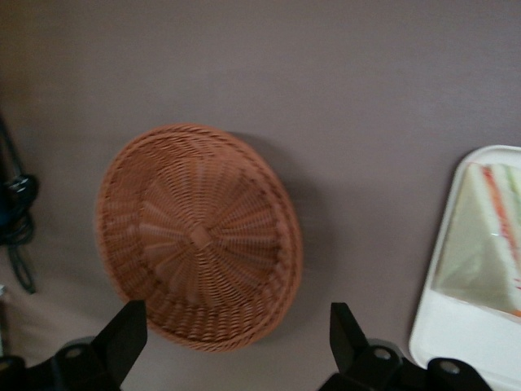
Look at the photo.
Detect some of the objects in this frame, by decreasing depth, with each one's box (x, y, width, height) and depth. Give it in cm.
black coiled cable: [0, 115, 38, 178], 52.1 cm
brown wicker basket: [97, 124, 205, 227], 43.5 cm
white plastic tray: [409, 146, 112, 245], 35.9 cm
wrapped sandwich: [434, 164, 87, 152], 33.6 cm

